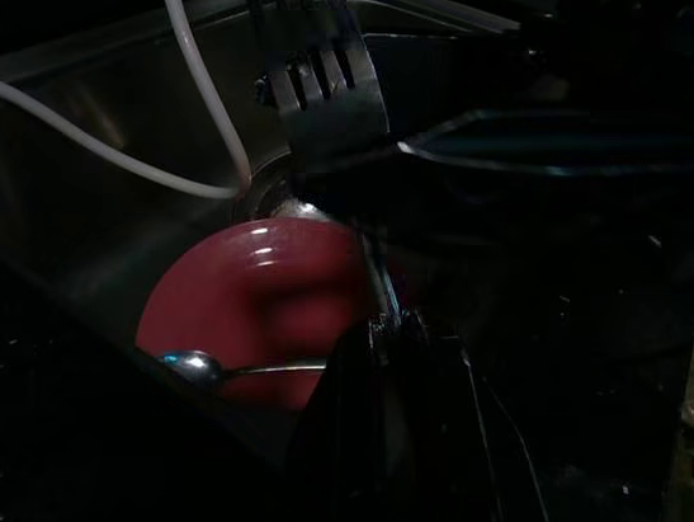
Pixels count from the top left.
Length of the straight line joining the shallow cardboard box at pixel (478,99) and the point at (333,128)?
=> I can't find the shallow cardboard box in this picture.
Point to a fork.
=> (322,87)
